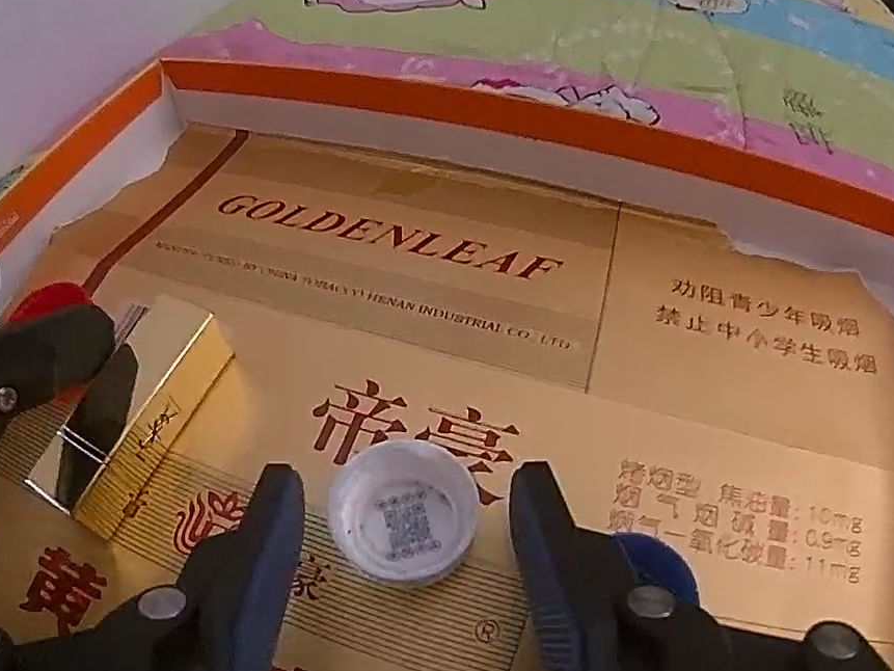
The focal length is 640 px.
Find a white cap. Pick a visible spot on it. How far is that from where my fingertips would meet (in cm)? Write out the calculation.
Where the fingertips would meet: pixel (417, 492), depth ~ 12.9 cm
White cap: pixel (404, 506), depth ~ 13.0 cm
Ahead = object depth - fingertip depth = 13.0 - 12.9 = 0.1 cm
Right of the fingertips ~ -0.3 cm
Down from the fingertips ~ 0.3 cm
Straight-line distance = sqrt(ahead**2 + right**2 + down**2) = sqrt(0.1**2 + (-0.3)**2 + 0.3**2) = 0.4 cm
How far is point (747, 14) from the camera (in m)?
0.354
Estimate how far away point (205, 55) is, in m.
0.302
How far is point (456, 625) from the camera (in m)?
0.120
